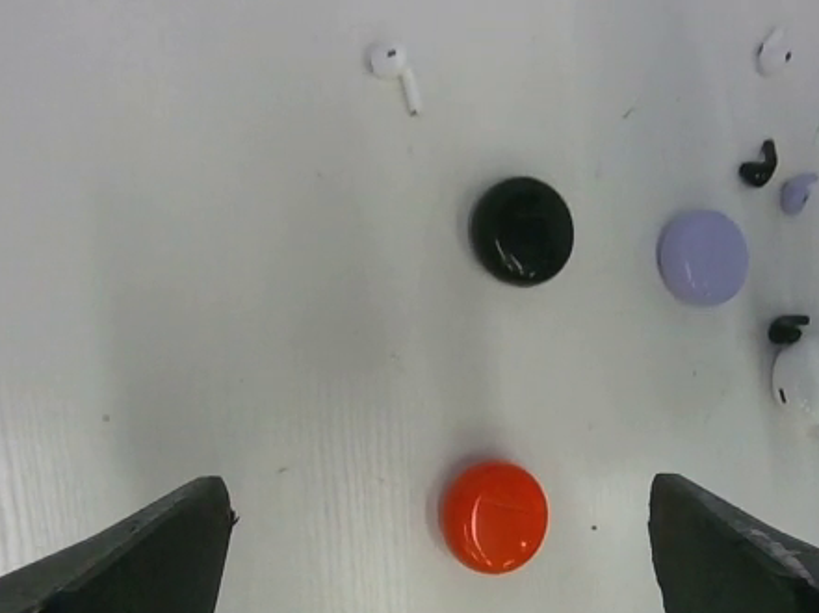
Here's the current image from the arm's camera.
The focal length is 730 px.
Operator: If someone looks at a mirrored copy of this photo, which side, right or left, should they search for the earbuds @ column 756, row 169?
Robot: left
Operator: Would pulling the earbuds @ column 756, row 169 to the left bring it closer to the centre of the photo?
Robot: yes
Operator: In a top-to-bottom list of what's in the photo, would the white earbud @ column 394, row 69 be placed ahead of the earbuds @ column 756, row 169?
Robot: yes
